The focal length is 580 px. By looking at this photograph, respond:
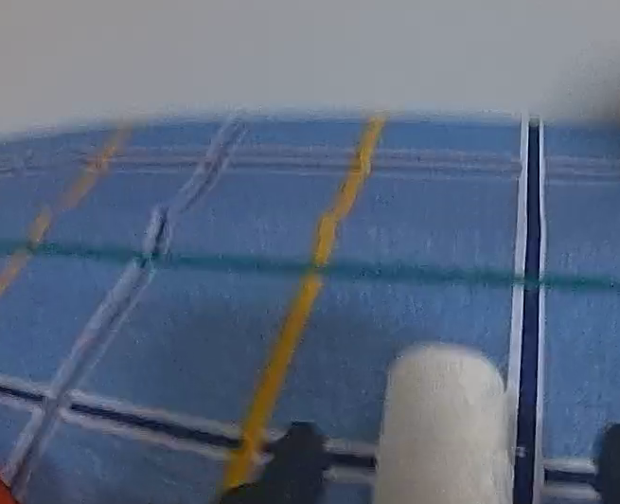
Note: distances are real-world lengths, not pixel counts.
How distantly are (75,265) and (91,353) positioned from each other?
6.4cm

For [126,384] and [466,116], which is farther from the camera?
[466,116]

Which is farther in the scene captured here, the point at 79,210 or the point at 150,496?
the point at 79,210

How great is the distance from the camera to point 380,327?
0.646ft

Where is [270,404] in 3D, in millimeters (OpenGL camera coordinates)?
(-13, -47, -178)

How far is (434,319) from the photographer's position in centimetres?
19.5

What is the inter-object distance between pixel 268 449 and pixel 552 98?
0.221m

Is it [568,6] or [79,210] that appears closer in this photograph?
[568,6]

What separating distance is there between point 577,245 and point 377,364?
0.095 meters

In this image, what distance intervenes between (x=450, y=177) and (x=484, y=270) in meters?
0.067

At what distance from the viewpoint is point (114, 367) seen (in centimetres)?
20.4

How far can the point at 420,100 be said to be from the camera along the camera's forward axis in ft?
0.980

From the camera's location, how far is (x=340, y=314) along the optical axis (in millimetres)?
205

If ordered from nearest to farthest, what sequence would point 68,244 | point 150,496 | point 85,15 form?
point 150,496 < point 68,244 < point 85,15

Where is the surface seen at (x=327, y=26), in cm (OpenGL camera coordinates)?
(0.5, 11.6, -28.7)

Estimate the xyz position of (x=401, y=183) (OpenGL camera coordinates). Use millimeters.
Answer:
(41, 31, -264)

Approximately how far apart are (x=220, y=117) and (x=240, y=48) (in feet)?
0.155

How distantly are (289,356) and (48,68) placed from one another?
28.3 cm

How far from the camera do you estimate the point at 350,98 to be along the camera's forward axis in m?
0.310

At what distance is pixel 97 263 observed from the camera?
10.10 inches

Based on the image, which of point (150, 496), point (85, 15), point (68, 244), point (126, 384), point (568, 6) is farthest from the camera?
point (85, 15)

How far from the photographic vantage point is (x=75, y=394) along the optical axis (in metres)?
0.196

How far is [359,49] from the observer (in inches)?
11.45
